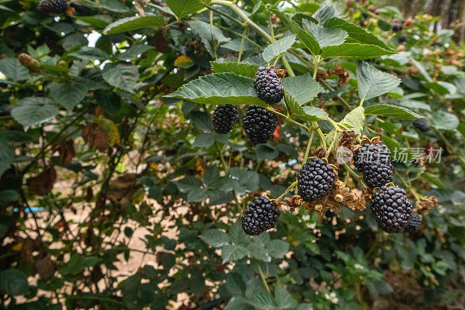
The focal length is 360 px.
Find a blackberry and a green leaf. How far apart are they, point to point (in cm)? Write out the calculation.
Blackberry: pixel (315, 180), depth ≈ 20.4 cm
Green leaf: pixel (220, 90), depth ≈ 21.5 cm
Difference across the image ≈ 7.6 cm
Depth difference = 21.5 − 20.4 = 1.1 cm
Straight-line distance = √(difference across the image² + depth difference²) = √(7.6² + 1.1²) = 7.7 cm
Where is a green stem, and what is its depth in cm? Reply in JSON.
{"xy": [263, 277], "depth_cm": 37.0}
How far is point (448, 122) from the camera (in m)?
0.49
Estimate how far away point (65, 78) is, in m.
0.38
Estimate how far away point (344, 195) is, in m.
0.22
